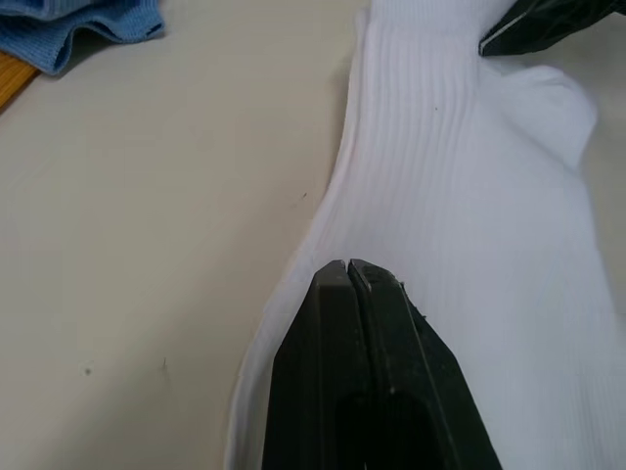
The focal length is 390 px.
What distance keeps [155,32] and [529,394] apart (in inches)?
8.01

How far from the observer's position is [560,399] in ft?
0.306

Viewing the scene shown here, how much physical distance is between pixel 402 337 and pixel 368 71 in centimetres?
9.8

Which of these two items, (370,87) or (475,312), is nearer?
(475,312)

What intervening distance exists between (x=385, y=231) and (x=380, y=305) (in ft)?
0.139

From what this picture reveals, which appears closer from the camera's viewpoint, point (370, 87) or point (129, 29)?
point (370, 87)

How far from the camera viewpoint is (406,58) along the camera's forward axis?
0.135 metres

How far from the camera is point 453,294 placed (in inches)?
4.04

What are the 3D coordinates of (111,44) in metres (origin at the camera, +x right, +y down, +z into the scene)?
(-0.091, -0.087, 0.176)

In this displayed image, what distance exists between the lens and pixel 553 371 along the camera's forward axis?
0.317ft

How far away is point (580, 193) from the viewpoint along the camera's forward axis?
0.426ft

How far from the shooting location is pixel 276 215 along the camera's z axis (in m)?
0.120

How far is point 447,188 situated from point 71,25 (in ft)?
0.526

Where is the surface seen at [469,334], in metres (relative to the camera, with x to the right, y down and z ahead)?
(0.040, 0.025, 0.098)

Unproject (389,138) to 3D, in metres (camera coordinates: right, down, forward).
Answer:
(0.025, -0.030, 0.121)

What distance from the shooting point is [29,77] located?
15.7 cm

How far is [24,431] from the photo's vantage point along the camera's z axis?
0.279 ft

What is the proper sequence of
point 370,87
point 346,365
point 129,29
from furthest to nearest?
point 129,29, point 370,87, point 346,365

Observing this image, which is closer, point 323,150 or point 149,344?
point 149,344

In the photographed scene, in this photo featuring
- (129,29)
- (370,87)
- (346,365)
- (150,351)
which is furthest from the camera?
(129,29)

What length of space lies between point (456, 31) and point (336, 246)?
100 mm

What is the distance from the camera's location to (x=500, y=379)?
9.3cm

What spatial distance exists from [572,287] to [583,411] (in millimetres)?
35
